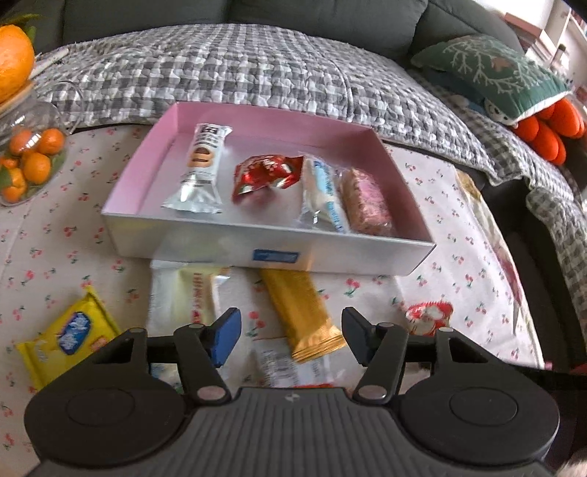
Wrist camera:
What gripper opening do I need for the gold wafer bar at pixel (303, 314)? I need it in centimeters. 3.4 centimeters
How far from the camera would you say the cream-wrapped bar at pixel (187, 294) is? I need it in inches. 6.9 inches
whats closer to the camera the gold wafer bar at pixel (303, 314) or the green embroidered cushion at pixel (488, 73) The gold wafer bar
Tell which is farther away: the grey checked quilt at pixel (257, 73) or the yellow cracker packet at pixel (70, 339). The grey checked quilt
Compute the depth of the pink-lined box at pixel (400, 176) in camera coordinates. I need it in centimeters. 25.5 centimeters
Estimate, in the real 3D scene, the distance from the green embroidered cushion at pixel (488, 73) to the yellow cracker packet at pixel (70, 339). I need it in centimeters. 87.4 centimeters
